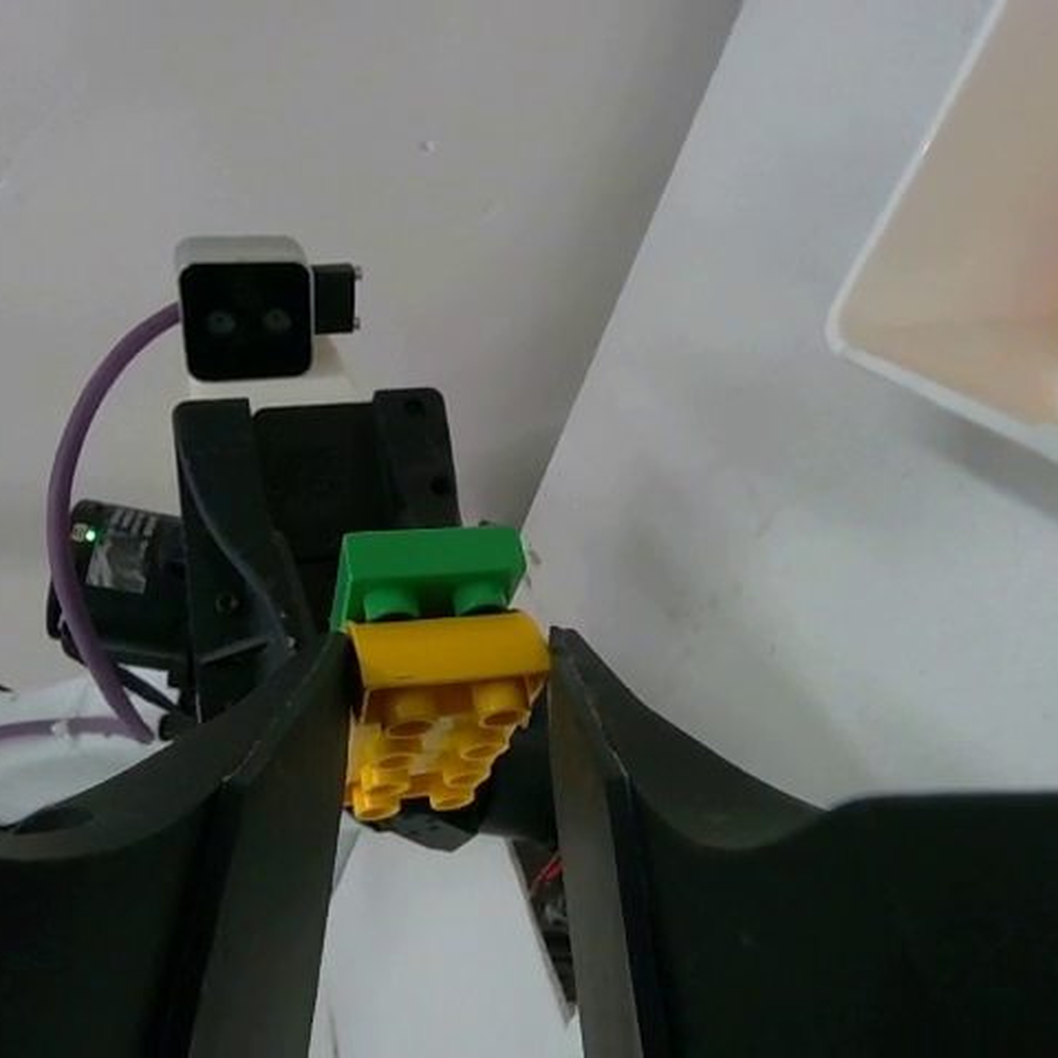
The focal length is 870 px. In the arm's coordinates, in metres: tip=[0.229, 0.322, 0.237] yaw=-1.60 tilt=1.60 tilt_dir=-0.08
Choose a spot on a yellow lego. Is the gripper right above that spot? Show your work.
Yellow lego: at (450, 684)
Going straight down, the gripper lands at: (452, 648)
Error right in the picture ≈ 0.000 m
Error up in the picture ≈ -0.007 m
Picture right, in the arm's axes = (cos(yaw), sin(yaw)) = (cos(-1.60), sin(-1.60)) = (-0.029, -1.000)
Picture up, in the arm's axes = (-sin(yaw), cos(yaw)) = (1.000, -0.029)
Move = error right × picture right + error up × picture up = 0.000 × (-0.029, -1.000) + (-0.007) × (1.000, -0.029) = (-0.007, 0.000) m
Target = tip + move = (0.229, 0.322) + (-0.007, 0.000) = (0.222, 0.322) m
Length of the move = √((-0.007)² + 0.000²) = 0.007 m
Lined up (within 0.02 m)? 0.007 < 0.02, so yes
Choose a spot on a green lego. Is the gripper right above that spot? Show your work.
Green lego: at (461, 571)
Going straight down, the gripper lands at: (452, 648)
Error right in the picture ≈ 0.008 m
Error up in the picture ≈ 0.010 m
Picture right, in the arm's axes = (cos(yaw), sin(yaw)) = (cos(-1.60), sin(-1.60)) = (-0.029, -1.000)
Picture up, in the arm's axes = (-sin(yaw), cos(yaw)) = (1.000, -0.029)
Move = error right × picture right + error up × picture up = 0.008 × (-0.029, -1.000) + 0.010 × (1.000, -0.029) = (0.010, -0.008) m
Target = tip + move = (0.229, 0.322) + (0.010, -0.008) = (0.239, 0.314) m
Length of the move = √(0.010² + (-0.008)²) = 0.013 m
Lined up (within 0.02 m)? 0.013 < 0.02, so yes
